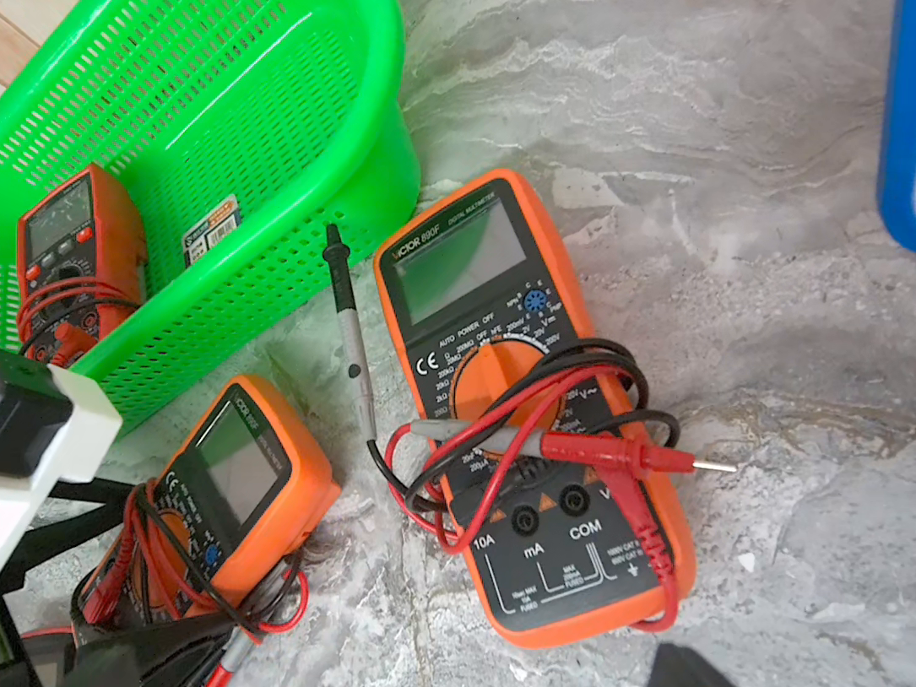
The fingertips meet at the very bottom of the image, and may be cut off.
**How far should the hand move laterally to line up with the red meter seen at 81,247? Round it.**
Roughly 21 cm left.

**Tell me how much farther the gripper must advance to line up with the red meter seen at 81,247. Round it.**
The red meter seen at 81,247 is 31 cm ahead.

